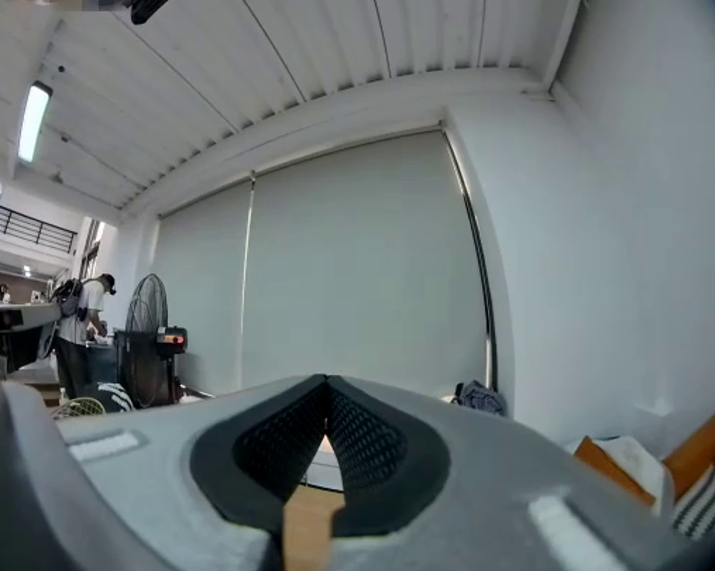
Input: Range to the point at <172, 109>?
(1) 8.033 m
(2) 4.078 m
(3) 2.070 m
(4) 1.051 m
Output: (4)
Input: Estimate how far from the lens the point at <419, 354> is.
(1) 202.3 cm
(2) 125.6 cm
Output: (2)
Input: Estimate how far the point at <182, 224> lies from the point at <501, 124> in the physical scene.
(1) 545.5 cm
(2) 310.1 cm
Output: (2)
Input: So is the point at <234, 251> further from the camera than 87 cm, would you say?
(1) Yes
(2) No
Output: (1)
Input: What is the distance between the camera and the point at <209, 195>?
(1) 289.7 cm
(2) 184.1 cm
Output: (2)
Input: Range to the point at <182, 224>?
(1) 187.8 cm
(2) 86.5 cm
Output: (1)
